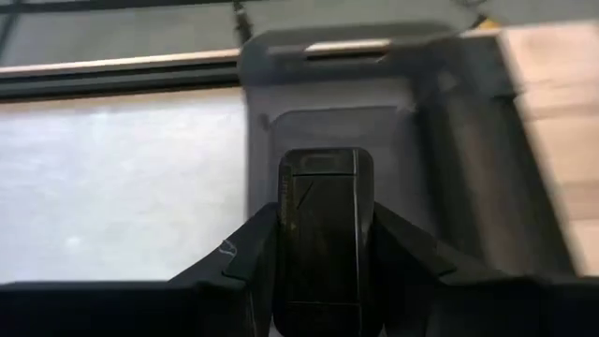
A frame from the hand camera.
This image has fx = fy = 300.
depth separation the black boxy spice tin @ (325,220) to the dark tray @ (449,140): 14 cm
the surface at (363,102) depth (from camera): 26 cm
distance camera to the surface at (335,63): 26 cm
